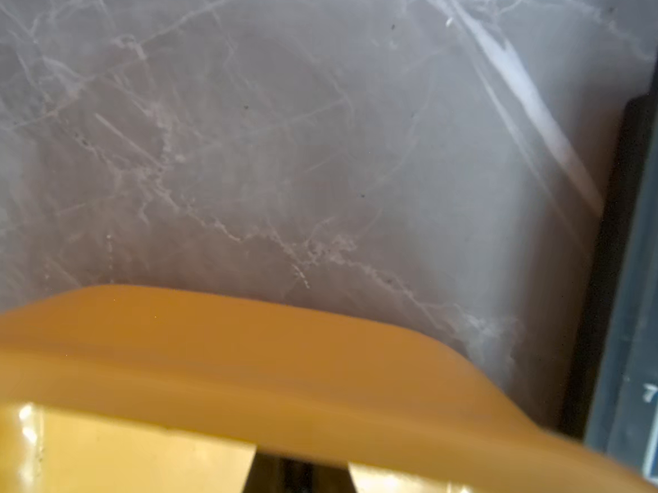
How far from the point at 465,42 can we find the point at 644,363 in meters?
0.079

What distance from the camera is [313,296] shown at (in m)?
0.107

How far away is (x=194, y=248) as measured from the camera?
4.10 inches

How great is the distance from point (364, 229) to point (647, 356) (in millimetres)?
66

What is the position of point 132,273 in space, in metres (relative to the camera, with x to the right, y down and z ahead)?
(-0.057, 0.007, 0.105)

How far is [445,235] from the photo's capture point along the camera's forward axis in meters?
0.104

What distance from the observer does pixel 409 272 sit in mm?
106

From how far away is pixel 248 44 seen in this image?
0.312ft

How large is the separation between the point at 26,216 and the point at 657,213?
0.155 m

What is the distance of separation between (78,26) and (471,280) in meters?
0.124

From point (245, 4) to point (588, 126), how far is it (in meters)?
0.092

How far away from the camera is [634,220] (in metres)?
0.083

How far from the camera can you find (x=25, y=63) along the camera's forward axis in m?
0.095

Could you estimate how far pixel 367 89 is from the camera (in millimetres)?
97

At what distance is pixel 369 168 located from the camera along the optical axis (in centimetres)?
10.1

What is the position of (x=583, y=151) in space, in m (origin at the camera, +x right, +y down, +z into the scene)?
(0.064, -0.023, 0.101)

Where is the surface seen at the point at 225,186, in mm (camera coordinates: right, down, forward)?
(-29, -16, 101)

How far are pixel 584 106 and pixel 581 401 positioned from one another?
0.067 m
